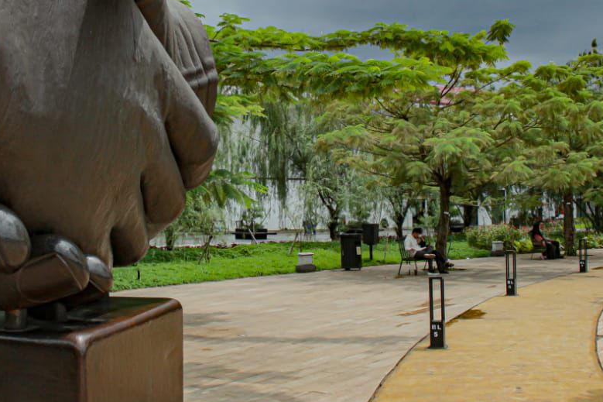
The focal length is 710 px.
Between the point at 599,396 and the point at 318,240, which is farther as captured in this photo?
the point at 318,240

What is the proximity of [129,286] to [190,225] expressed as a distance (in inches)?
249

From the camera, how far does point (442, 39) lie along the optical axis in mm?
9328

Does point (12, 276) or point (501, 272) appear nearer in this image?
point (12, 276)

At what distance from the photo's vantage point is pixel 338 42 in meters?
9.05

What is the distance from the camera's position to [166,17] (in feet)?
11.4

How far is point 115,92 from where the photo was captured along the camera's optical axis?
294 centimetres

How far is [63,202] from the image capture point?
9.38 ft

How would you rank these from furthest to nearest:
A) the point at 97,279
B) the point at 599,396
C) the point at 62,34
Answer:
the point at 599,396 > the point at 97,279 > the point at 62,34

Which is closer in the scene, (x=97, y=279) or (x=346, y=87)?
(x=97, y=279)

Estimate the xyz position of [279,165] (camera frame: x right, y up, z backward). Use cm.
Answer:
(-81, 128, -2541)

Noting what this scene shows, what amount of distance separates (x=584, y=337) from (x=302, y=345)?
11.7ft

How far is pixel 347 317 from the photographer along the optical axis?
11167mm

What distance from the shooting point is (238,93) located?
11256mm

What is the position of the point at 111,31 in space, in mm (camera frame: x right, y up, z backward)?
(-793, 705, -2894)

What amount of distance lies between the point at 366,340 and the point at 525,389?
111 inches

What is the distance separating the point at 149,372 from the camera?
3446 millimetres

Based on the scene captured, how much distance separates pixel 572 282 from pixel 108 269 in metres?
14.8

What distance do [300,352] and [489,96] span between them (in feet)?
36.2

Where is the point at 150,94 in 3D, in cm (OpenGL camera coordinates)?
(-69, 49, -323)

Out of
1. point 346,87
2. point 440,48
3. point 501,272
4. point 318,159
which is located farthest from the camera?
point 318,159

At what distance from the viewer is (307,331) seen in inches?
388

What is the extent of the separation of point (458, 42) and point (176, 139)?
6741mm
